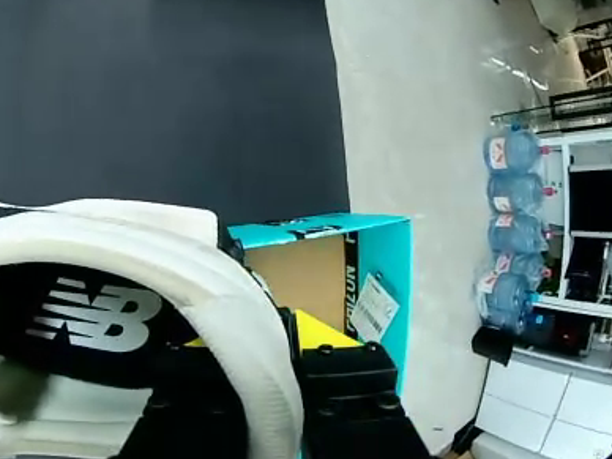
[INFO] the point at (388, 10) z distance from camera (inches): 61.3
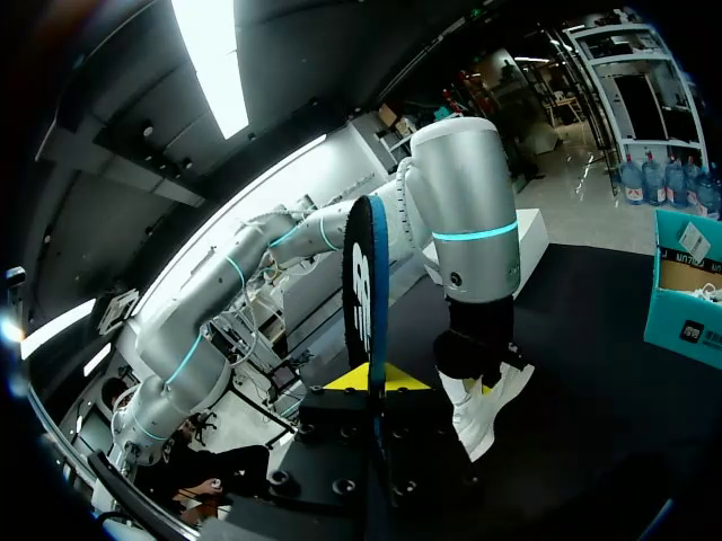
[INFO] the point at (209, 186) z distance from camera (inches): 142.2
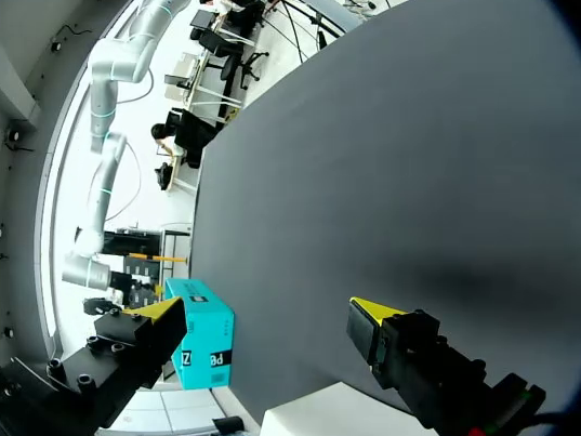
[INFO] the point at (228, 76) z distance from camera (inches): 100.3
